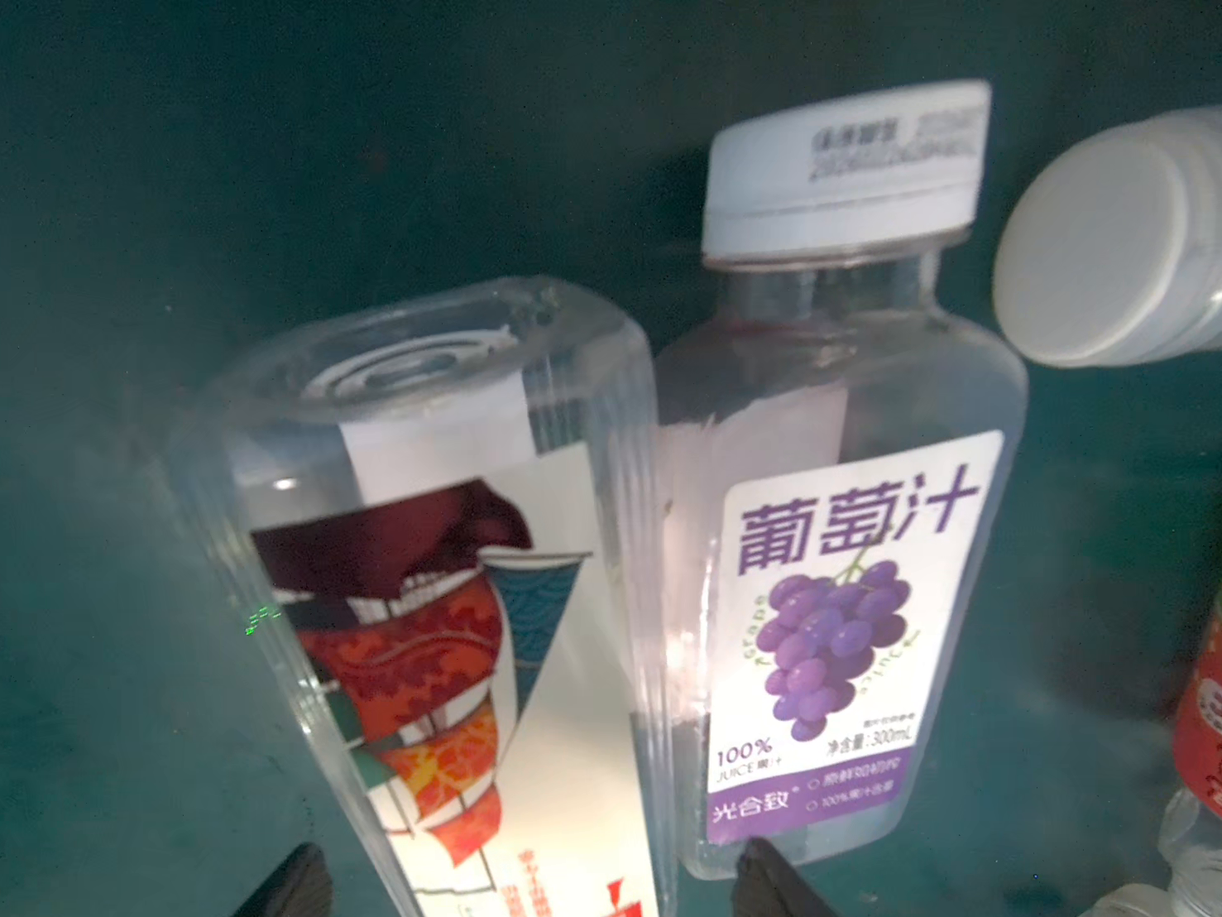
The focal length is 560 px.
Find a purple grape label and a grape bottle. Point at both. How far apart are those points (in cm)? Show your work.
Purple grape label: pixel (846, 543), depth ≈ 10.4 cm
Grape bottle: pixel (841, 405), depth ≈ 9.4 cm
Difference across the image ≈ 2.3 cm
Depth difference = 10.4 - 9.4 = 1.0 cm
Distance = √(difference across the image² + depth difference²) = √(2.3² + 1.0²) = 2.5 cm
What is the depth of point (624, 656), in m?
0.081
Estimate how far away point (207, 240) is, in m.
0.102
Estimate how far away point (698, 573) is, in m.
0.104
